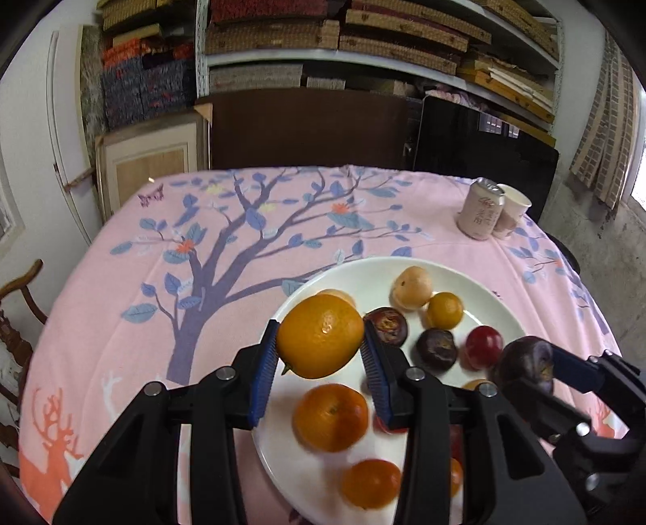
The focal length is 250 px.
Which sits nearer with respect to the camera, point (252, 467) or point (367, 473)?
point (367, 473)

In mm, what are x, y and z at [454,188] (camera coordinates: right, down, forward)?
(306, -175, 485)

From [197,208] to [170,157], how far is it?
0.76 metres

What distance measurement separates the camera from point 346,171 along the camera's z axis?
18.62 inches

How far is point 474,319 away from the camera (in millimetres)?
218

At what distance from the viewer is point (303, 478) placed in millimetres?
115

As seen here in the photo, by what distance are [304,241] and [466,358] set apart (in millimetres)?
229

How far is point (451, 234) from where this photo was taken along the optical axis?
35.4cm

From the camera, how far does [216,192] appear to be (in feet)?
1.28

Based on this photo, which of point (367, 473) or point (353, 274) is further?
point (353, 274)

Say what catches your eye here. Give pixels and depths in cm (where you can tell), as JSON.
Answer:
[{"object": "white plate", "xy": [474, 304], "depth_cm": 22.3}, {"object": "mangosteen", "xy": [525, 364]}, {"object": "pink tablecloth", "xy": [242, 242], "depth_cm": 29.9}, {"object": "pink can", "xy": [481, 214], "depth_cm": 32.3}, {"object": "wooden chair", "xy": [18, 345]}, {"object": "paper cup", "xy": [513, 210], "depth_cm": 31.6}]

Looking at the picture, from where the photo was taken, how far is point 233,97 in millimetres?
796

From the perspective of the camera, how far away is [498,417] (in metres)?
0.05

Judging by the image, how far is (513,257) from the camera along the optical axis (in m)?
0.32

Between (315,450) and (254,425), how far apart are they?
10.8 centimetres

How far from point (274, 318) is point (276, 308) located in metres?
0.05

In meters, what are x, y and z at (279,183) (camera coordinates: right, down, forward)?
(-0.069, -0.146, 0.417)
